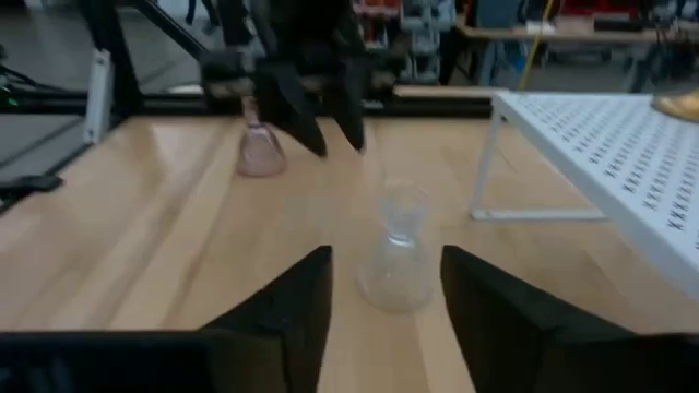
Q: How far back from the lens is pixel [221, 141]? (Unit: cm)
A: Depth: 53.7 centimetres.
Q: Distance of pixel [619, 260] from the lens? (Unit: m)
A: It's 0.340 metres away.
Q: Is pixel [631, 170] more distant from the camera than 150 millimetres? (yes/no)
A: yes
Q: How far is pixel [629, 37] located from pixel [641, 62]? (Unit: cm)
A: Roughly 60.0 centimetres in a straight line.
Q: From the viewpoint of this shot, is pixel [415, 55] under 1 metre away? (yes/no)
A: no
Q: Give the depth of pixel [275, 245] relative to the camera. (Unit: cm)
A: 34.9 centimetres from the camera.
